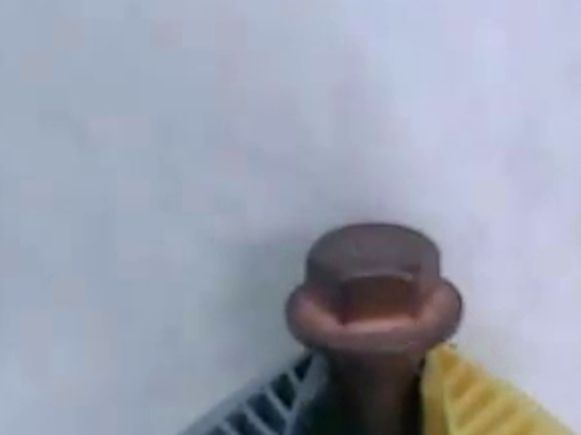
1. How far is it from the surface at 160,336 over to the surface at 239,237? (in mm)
Around 18 mm.
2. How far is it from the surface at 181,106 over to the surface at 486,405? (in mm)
Around 55 mm.
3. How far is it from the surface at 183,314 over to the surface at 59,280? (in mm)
Around 17 mm.
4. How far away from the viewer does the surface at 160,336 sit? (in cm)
Maybe 13.1 cm.
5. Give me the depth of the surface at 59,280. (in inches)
Roughly 5.1 in from the viewpoint.
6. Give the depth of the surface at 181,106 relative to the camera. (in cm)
Around 12.4 cm.
